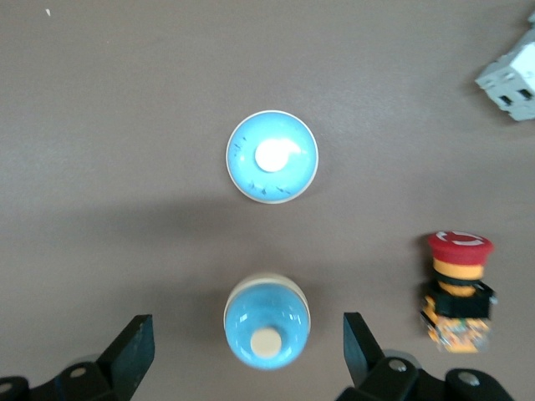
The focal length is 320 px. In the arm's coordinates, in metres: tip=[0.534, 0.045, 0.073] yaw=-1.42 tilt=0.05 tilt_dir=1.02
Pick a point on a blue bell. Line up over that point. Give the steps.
Blue bell: at (268, 322)
Where the gripper would land: (255, 283)
Offset right in the picture ≈ 0.010 m
Offset up in the picture ≈ -0.017 m
Picture right, in the arm's axes = (cos(yaw), sin(yaw)) = (cos(-1.42), sin(-1.42)) = (0.150, -0.989)
Picture up, in the arm's axes = (-sin(yaw), cos(yaw)) = (0.989, 0.150)
Move = offset right × picture right + offset up × picture up = 0.010 × (0.150, -0.989) + (-0.017) × (0.989, 0.150) = (-0.015, -0.012) m
Target = tip + move = (0.534, 0.045) + (-0.015, -0.012) = (0.519, 0.033) m
Distance to move = √((-0.015)² + (-0.012)²) = 0.019 m
Lined up to begin with (within 0.02 m)? 0.019 < 0.02, so yes
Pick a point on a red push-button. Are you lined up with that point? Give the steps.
Red push-button: at (458, 288)
Where the gripper would land: (255, 283)
Offset right in the picture ≈ 0.131 m
Offset up in the picture ≈ -0.001 m
Picture right, in the arm's axes = (cos(yaw), sin(yaw)) = (cos(-1.42), sin(-1.42)) = (0.150, -0.989)
Picture up, in the arm's axes = (-sin(yaw), cos(yaw)) = (0.989, 0.150)
Move = offset right × picture right + offset up × picture up = 0.131 × (0.150, -0.989) + (-0.001) × (0.989, 0.150) = (0.019, -0.130) m
Target = tip + move = (0.534, 0.045) + (0.019, -0.130) = (0.553, -0.085) m
Distance to move = √(0.019² + (-0.130)²) = 0.131 m
Lined up (within 0.02 m)? 0.131 ≥ 0.02, so no
